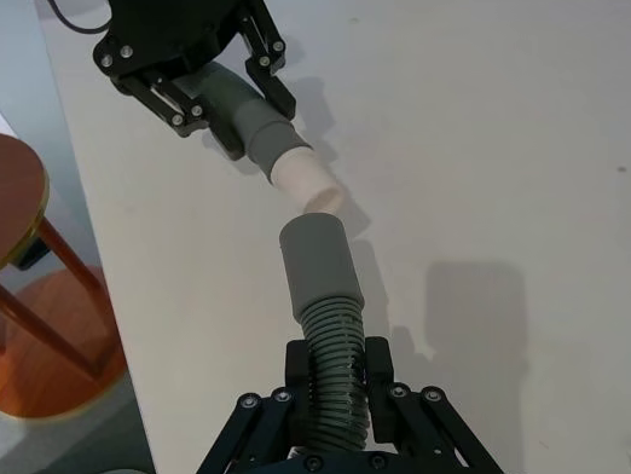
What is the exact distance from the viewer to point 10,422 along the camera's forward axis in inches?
41.92

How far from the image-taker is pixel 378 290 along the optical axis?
0.890ft

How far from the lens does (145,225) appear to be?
0.313m

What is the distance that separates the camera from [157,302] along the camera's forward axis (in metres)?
0.276

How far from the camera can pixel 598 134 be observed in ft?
1.077

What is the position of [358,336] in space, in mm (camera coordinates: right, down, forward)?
(15, 36, 168)

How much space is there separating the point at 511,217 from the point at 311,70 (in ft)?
0.682

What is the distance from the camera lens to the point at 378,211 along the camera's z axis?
1.004ft

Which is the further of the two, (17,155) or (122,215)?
(17,155)

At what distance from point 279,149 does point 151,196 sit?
0.483 feet

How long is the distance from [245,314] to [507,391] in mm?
143

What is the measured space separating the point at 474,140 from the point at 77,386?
105.7 centimetres

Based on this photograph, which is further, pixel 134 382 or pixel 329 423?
pixel 134 382

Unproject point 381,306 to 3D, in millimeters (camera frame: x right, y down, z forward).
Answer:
(37, 39, 265)

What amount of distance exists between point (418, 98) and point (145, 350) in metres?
0.265

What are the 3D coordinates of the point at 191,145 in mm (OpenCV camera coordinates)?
(-92, -67, 355)

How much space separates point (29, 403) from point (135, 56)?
110.8cm

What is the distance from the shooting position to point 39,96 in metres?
0.854

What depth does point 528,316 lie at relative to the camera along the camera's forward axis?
253mm

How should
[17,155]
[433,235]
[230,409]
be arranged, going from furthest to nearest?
[17,155], [433,235], [230,409]

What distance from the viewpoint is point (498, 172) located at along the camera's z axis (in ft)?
1.038

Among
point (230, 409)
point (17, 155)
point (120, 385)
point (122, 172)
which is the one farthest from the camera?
point (120, 385)

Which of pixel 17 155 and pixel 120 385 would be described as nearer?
pixel 17 155
